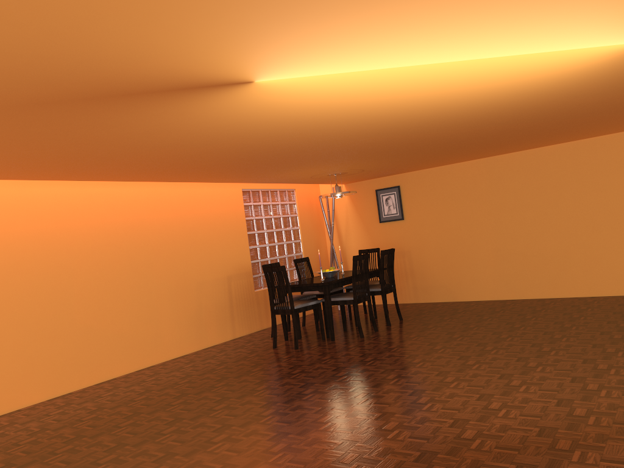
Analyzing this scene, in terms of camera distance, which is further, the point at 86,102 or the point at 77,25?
the point at 86,102

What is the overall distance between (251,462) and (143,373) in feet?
8.60

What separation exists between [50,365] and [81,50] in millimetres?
3450

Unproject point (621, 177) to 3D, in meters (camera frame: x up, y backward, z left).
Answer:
(0.59, -5.67, -3.25)

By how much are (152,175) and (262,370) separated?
73.4 inches

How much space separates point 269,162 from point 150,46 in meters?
2.87

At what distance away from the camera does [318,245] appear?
7.69 metres

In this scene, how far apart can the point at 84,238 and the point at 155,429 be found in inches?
85.0

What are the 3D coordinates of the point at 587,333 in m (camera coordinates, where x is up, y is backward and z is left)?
(-0.79, -4.27, -2.18)

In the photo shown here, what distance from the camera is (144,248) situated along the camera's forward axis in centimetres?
527

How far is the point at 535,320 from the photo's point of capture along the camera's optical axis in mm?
5047

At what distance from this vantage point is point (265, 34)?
5.84ft

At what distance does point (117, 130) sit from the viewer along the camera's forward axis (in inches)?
111

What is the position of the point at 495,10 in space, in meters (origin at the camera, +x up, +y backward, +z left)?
(0.76, -1.82, -0.62)

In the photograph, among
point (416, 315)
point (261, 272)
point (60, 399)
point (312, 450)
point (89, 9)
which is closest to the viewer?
point (89, 9)

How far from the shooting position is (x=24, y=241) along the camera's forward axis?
4.34 meters

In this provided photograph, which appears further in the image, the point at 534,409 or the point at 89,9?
the point at 534,409

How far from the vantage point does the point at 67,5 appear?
1.41m

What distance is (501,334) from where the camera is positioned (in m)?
4.62

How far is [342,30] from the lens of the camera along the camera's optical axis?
6.02 ft

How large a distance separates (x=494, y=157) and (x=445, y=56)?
4.44 meters

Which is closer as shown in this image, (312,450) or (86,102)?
(86,102)

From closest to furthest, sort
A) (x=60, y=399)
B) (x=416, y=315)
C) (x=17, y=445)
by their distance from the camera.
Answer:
1. (x=17, y=445)
2. (x=60, y=399)
3. (x=416, y=315)
